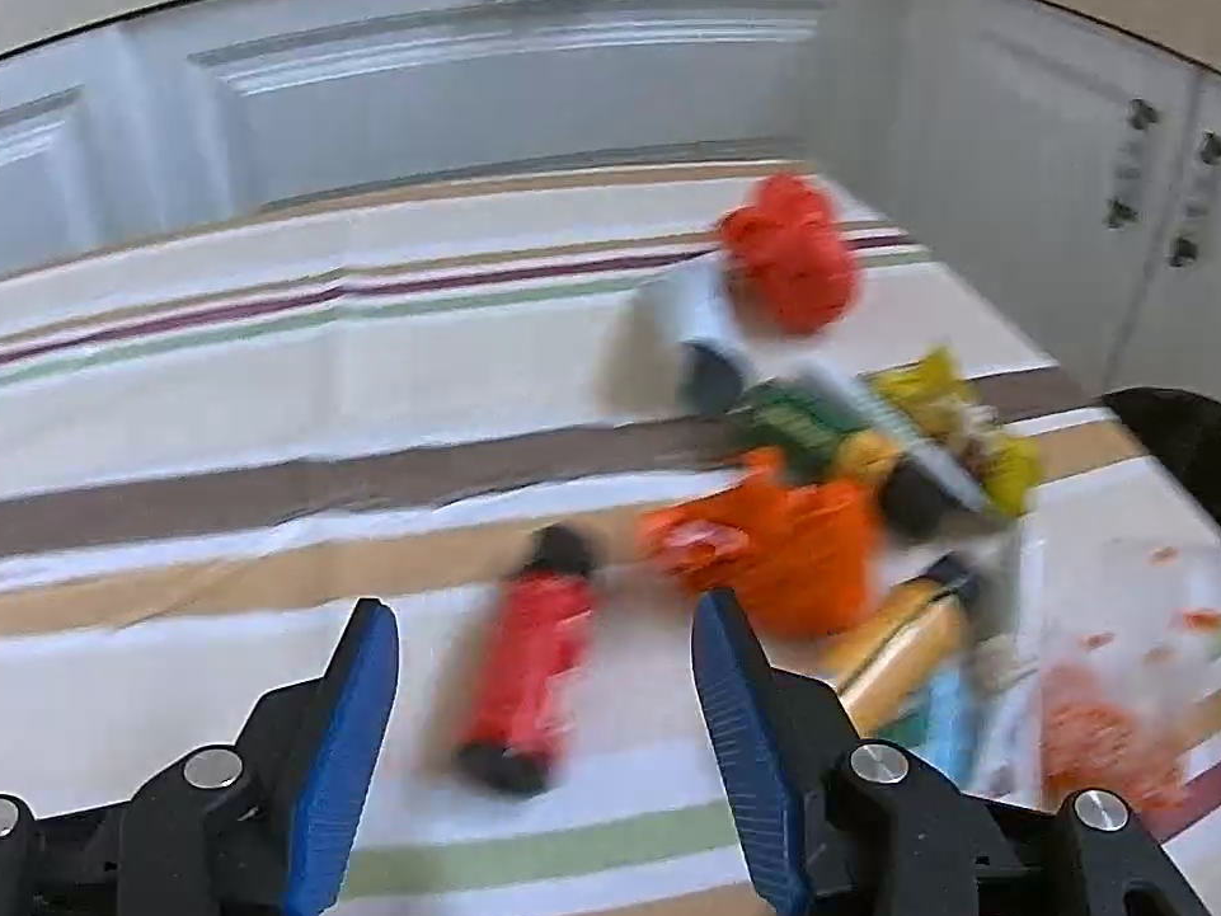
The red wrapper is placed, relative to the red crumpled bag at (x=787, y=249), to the left in this shot.
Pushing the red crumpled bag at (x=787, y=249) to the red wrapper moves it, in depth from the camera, closer
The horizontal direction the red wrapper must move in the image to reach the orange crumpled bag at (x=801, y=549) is right.
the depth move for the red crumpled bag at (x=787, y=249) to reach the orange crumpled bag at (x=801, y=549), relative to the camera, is closer
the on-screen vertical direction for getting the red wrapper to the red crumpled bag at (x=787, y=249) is up
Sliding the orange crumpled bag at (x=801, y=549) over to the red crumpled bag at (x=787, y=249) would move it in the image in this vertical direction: up.
